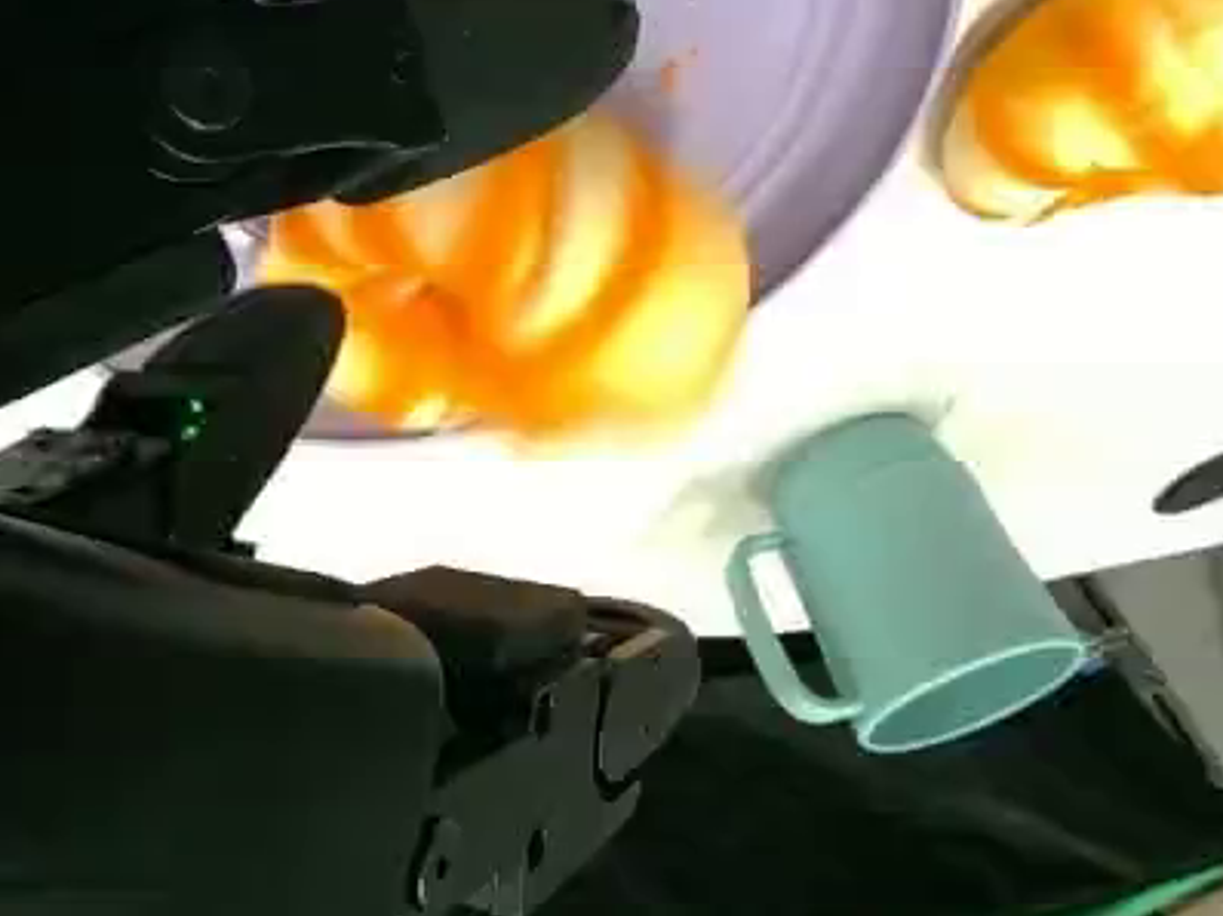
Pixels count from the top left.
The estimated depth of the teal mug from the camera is 0.373 m.
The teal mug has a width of 0.094 m.
